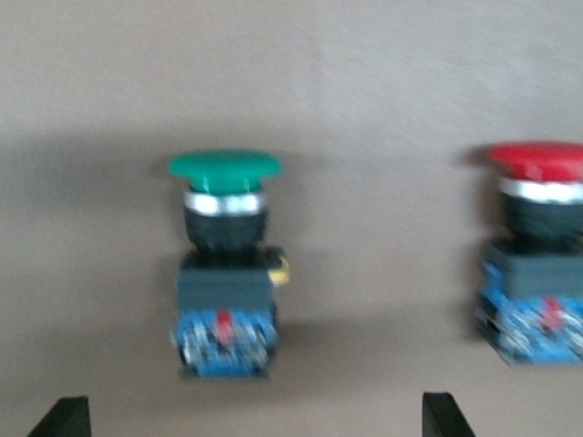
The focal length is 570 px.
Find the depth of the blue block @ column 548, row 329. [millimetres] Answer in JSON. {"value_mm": 198}
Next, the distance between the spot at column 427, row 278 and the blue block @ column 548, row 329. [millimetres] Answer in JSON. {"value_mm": 47}
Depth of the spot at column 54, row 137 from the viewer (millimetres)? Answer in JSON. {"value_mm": 211}
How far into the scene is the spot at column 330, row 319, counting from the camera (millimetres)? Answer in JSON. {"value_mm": 225}
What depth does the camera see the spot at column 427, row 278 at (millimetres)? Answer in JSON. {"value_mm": 223}
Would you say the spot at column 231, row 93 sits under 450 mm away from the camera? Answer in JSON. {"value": true}
